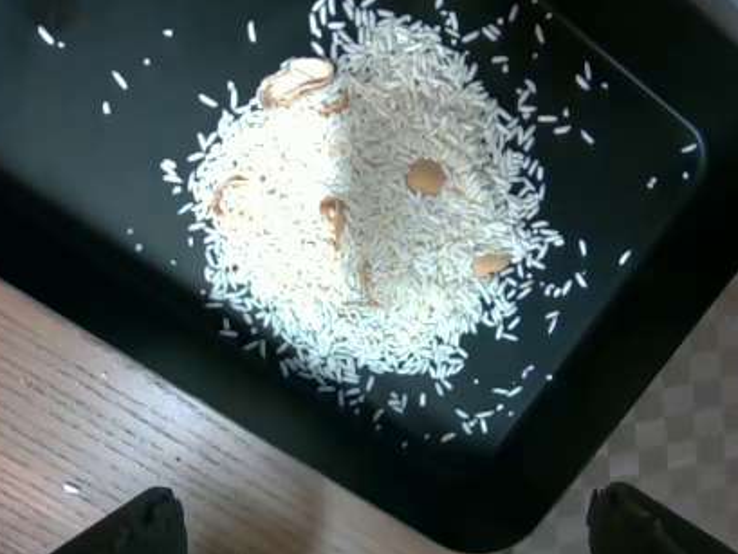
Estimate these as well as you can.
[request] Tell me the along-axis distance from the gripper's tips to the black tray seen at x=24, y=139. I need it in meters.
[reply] 0.138 meters
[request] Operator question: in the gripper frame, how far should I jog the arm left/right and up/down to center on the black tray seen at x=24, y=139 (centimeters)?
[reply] left by 12.6 centimeters, up by 3.6 centimeters
